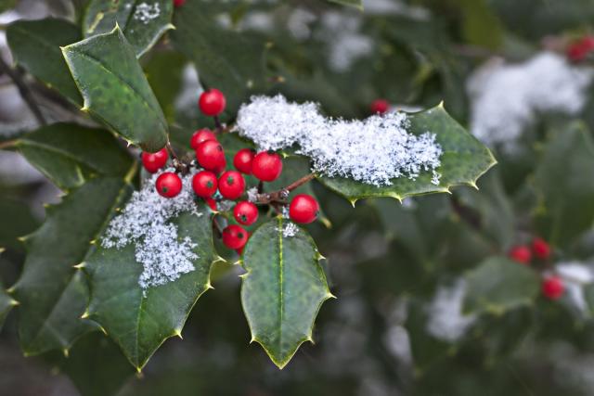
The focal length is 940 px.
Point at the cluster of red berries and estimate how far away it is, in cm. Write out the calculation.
Location: (227, 178)
Edge pixels: (144, 152), (307, 223)
Apparent size = sqrt((307 - 144)^2 + (223 - 152)^2) = 178 px
Physical size: about 4.7 cm
Distance = focal length * physical size / apparent size = 940 * 4.7 / 178 = 24.8 cm
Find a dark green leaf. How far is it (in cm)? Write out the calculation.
Location: (58, 271)
Edge pixels: (30, 354), (96, 178)
Apparent size = sqrt((96 - 30)^2 + (354 - 178)^2) = 188 px
Physical size: about 5.7 cm
Distance = focal length * physical size / apparent size = 940 * 5.7 / 188 = 28.5 cm
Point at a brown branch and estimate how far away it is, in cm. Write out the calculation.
Location: (282, 192)
Edge pixels: (259, 203), (315, 175)
Apparent size = sqrt((315 - 259)^2 + (203 - 175)^2) = 63 px
Physical size: about 1.7 cm
Distance = focal length * physical size / apparent size = 940 * 1.7 / 63 = 25.4 cm
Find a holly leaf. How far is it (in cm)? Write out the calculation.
Location: (451, 168)
Edge pixels: (340, 194), (481, 144)
Apparent size = sqrt((481 - 340)^2 + (194 - 144)^2) = 150 px
Physical size: about 4.1 cm
Distance = focal length * physical size / apparent size = 940 * 4.1 / 150 = 25.7 cm
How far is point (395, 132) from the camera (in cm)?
25.7
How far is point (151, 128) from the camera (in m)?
0.241
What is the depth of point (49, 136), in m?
0.291
